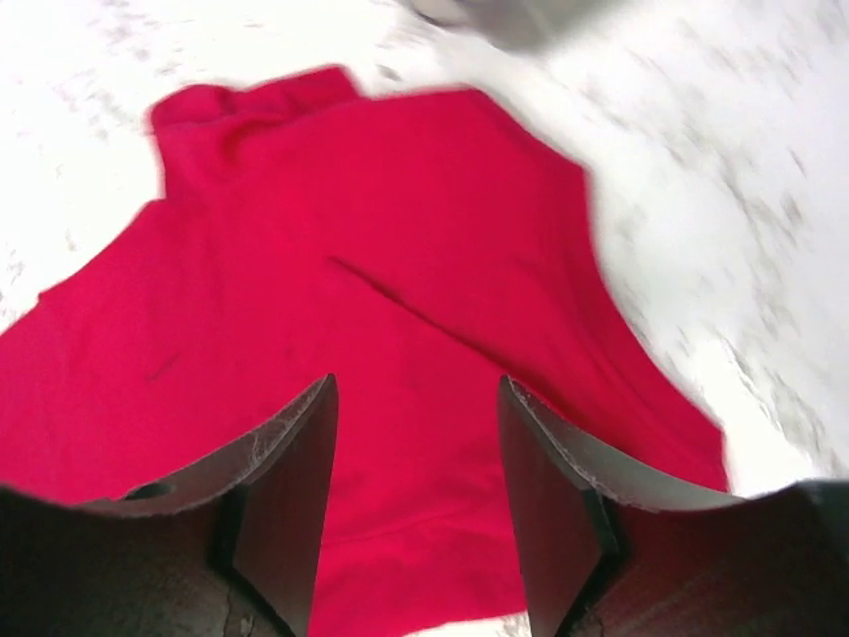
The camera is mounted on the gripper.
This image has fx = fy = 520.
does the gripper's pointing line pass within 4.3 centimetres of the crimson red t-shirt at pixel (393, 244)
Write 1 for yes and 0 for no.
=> 0
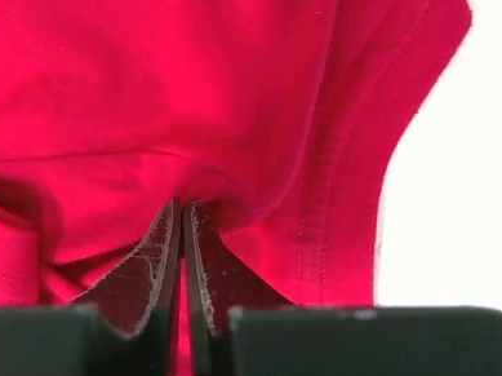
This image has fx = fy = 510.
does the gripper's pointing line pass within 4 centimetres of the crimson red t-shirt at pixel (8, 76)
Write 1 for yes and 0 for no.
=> 0
